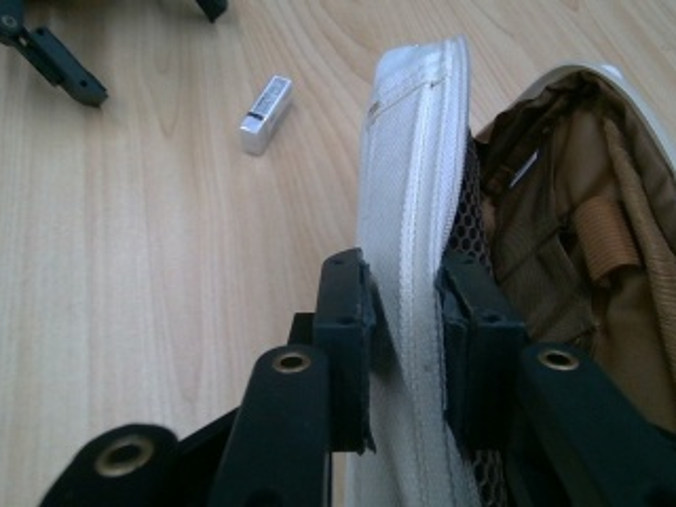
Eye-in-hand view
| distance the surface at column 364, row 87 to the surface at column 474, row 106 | 67 millimetres. |
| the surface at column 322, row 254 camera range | 223 millimetres. |
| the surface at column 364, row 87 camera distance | 276 millimetres. |
